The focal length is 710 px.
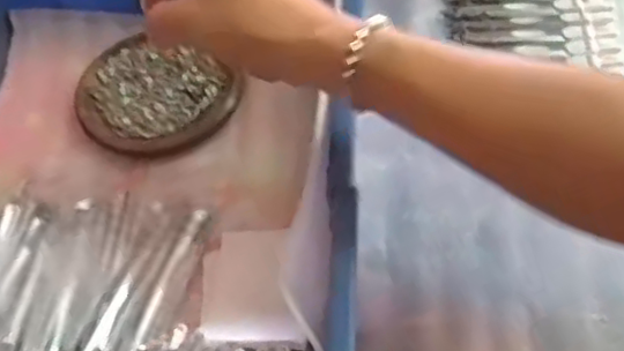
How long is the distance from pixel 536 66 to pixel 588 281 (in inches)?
6.99

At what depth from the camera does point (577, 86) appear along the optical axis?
294 millimetres

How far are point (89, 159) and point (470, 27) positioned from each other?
0.983 feet

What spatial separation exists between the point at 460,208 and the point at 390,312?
90 mm

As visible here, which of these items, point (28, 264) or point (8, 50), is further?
point (8, 50)

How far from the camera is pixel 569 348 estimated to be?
39.9 centimetres

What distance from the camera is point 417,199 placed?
48.5 cm

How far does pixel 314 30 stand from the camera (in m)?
0.354

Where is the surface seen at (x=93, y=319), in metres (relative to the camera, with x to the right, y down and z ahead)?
(-0.123, 0.085, 0.455)

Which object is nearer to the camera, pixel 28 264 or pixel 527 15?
pixel 28 264

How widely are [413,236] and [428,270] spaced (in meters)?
0.028

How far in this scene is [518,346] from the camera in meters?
0.405

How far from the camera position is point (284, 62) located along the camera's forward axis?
14.72 inches

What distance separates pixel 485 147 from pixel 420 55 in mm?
53

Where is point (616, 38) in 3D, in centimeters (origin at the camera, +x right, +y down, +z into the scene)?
(24.2, -11.0, 53.0)

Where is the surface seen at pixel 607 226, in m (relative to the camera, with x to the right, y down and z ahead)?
(0.137, 0.024, 0.310)

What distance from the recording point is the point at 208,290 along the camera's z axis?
0.465 meters

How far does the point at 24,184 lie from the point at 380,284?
0.835 feet

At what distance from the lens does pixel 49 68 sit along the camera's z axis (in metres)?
0.590

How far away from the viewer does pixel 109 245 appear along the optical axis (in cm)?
47.9
